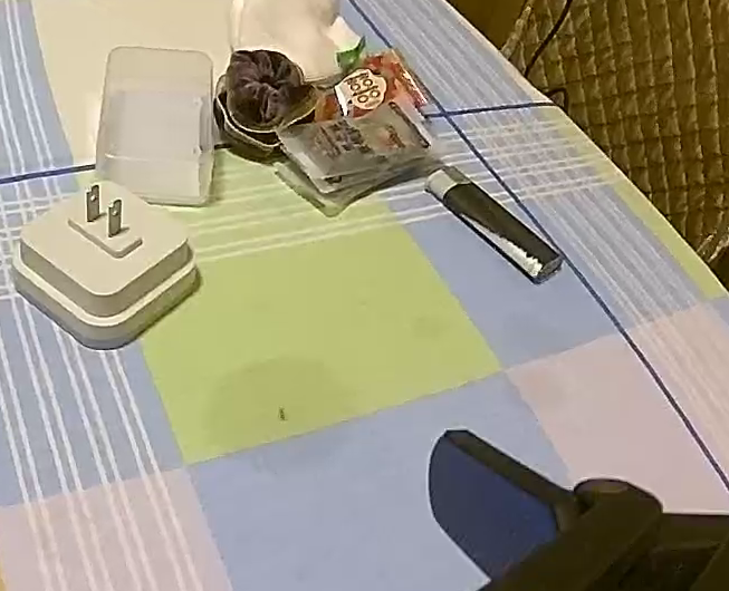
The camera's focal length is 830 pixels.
Query: Please report the distance between the lens and the surface at (381, 201). Answer in a sentence.
Result: The depth is 43.1 cm.
Query: I need to know which of the surface at (180, 292) and the surface at (717, 328) is farther from the camera. Tell me briefly.
Result: Farther: the surface at (717, 328)
Query: What distance separates the surface at (418, 219) from the camera? Answer in a sentence.
Result: It's roughly 42.8 cm from the lens.
Query: Is the surface at (464, 57) farther from the camera than the surface at (728, 218)? Reply YES or NO.
Result: NO.
Query: What's the camera depth reading for the surface at (73, 390)? Answer in a sentence.
Result: Its depth is about 30.8 cm.
